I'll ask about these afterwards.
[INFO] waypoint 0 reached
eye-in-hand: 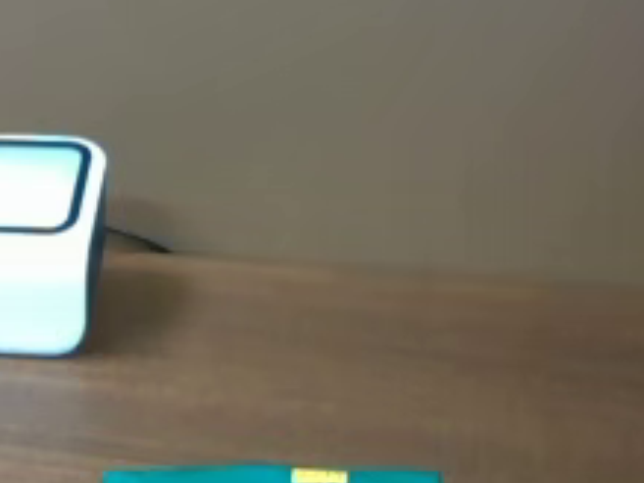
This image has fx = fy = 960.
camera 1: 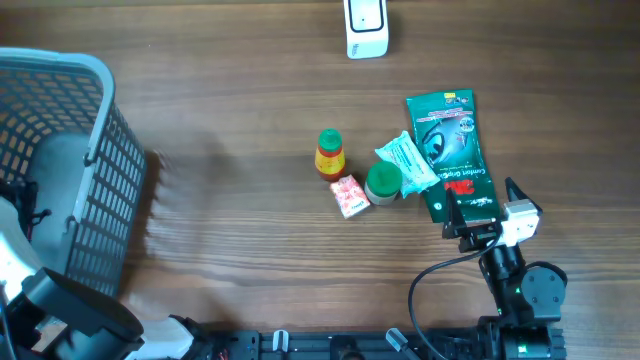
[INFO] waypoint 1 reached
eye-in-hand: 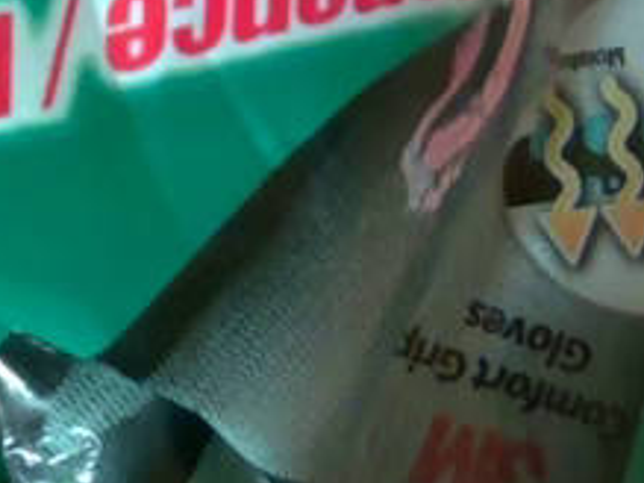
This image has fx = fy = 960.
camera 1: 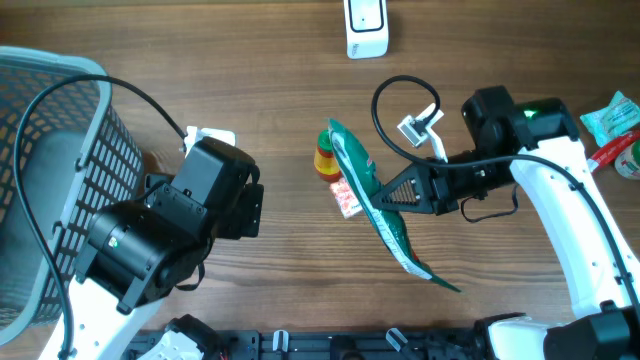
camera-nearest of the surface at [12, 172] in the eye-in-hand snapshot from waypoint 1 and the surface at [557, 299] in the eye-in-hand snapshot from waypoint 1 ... The surface at [12, 172] in the eye-in-hand snapshot from waypoint 1
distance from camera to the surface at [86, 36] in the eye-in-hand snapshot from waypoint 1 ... 0.064 m
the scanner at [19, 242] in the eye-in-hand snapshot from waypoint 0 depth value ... 0.487 m
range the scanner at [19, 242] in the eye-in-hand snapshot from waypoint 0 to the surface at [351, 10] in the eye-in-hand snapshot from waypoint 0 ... 0.239 m
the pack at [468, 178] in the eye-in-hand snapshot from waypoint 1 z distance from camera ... 0.082 m
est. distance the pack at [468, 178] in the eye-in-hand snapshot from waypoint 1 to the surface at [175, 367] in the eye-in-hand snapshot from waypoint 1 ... 0.030 m
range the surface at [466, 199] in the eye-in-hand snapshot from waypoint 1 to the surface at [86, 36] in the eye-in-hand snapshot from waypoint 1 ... 0.035 m
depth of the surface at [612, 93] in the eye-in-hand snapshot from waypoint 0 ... 0.596 m
